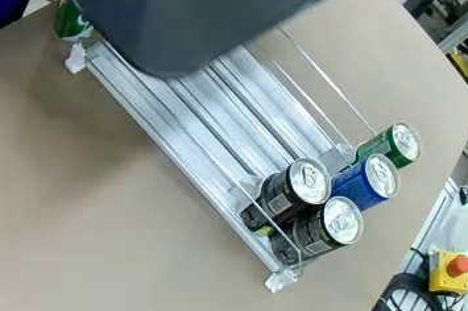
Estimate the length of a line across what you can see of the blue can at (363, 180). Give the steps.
Actual size ≈ 5.0 cm
Edge pixels: (354, 164), (377, 203)
Apparent size = √((377 - 354)² + (203 - 164)²) = 45 px
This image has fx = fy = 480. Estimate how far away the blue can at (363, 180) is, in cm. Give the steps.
Distance from the camera = focal length · actual size / apparent size = 480 · 5.0 / 45 = 53.3 cm
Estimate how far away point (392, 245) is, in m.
0.663
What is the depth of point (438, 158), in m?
0.770
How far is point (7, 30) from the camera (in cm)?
54.1
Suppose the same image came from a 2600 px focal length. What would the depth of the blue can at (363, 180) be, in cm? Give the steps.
Distance from the camera = focal length · actual size / apparent size = 2600 · 5.0 / 45 = 288.9 cm
